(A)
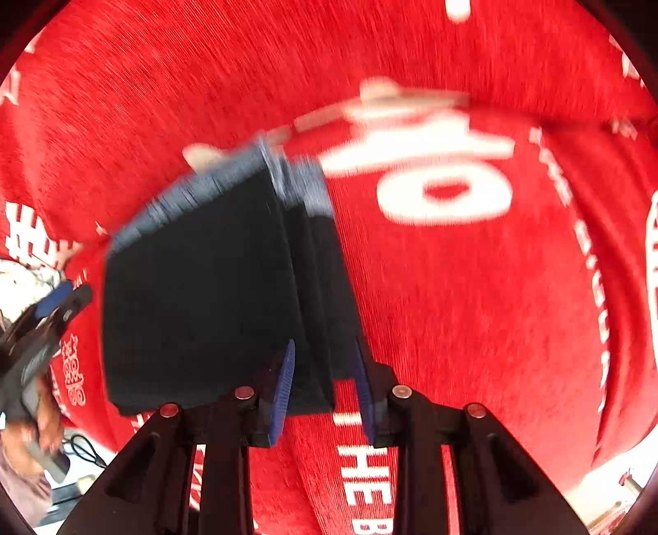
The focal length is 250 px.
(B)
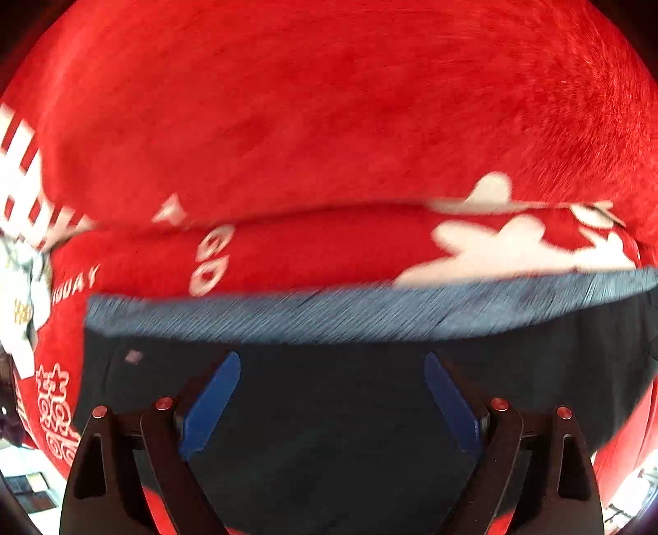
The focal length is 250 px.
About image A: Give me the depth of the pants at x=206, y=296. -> The depth is 18.2 centimetres.
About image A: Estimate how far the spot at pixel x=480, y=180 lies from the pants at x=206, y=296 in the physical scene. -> Estimated: 25.5 centimetres.
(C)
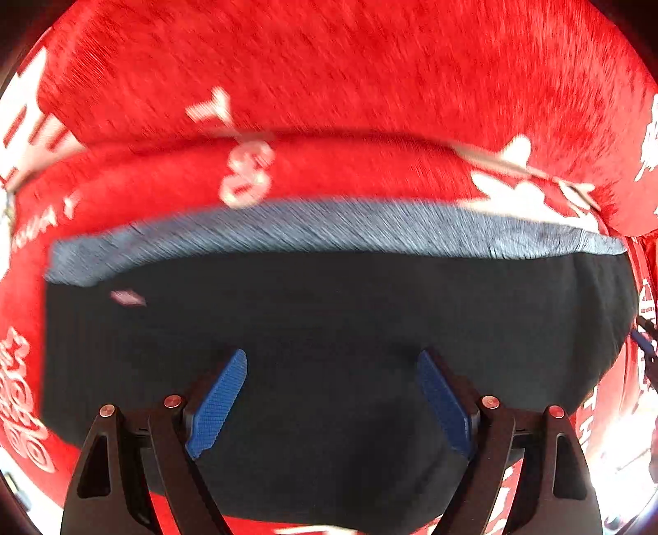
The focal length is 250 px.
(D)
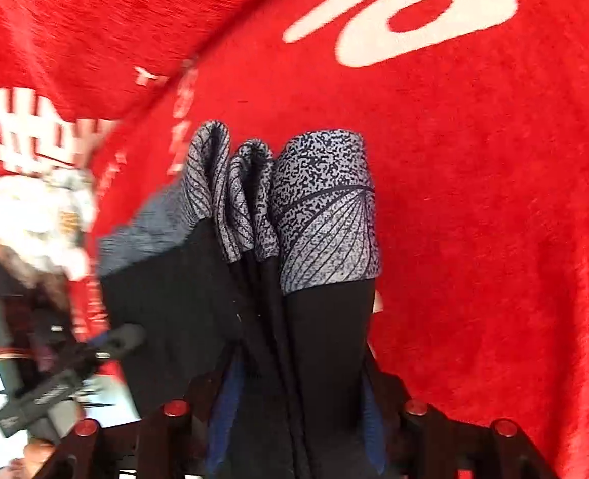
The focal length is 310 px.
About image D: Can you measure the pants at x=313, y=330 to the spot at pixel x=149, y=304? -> Best guess: 12.9 centimetres.
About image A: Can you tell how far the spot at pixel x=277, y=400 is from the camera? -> It's 8.1 centimetres away.
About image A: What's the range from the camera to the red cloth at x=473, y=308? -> 16.9 centimetres from the camera.
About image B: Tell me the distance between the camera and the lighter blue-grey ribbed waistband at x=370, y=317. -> Around 18.4 centimetres.
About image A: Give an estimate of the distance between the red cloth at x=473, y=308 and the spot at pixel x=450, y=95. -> approx 20.9 centimetres
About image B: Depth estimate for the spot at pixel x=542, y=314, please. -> I'd say 17.1 centimetres.
